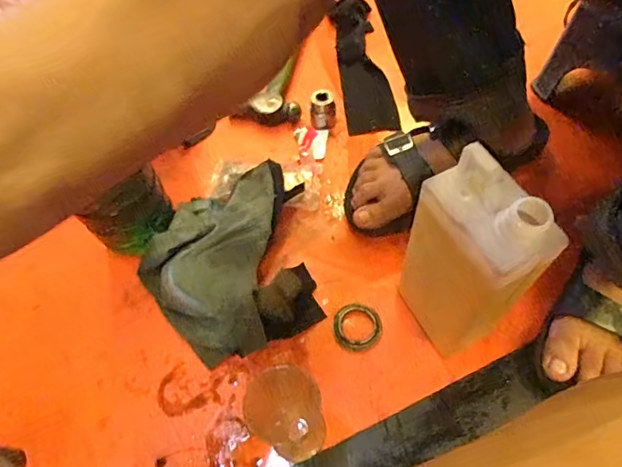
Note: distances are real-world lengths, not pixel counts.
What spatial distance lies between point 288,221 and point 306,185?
5.5 centimetres

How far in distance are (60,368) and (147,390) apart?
0.085 metres

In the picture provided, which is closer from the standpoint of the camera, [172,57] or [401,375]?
[172,57]

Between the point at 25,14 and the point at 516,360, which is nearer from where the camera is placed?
the point at 25,14

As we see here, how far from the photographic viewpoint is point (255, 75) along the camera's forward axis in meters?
0.207

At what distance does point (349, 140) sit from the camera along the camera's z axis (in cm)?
59.9

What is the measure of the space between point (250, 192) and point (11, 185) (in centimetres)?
37.9

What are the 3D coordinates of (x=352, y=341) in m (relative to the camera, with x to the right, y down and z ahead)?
(0.042, 0.108, 0.454)

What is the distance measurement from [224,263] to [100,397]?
0.172m

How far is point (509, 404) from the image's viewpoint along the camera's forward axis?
1.339ft

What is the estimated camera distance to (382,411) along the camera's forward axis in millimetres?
422

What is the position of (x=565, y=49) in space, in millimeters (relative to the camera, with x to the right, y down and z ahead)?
(322, -233, 554)

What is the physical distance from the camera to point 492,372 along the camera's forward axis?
0.433 m

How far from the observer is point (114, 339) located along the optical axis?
0.475m

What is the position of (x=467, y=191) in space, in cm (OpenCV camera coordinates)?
(11.0, -3.0, 31.1)

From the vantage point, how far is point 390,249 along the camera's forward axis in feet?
1.666

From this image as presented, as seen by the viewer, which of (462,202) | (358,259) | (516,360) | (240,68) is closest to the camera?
(240,68)

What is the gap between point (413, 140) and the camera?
0.516m

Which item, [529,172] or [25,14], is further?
[529,172]

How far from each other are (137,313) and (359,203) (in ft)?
0.879

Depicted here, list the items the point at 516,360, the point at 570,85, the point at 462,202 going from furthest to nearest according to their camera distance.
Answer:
the point at 570,85
the point at 516,360
the point at 462,202

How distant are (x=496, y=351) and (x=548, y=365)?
0.156 feet

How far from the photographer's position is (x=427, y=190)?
32.6 centimetres
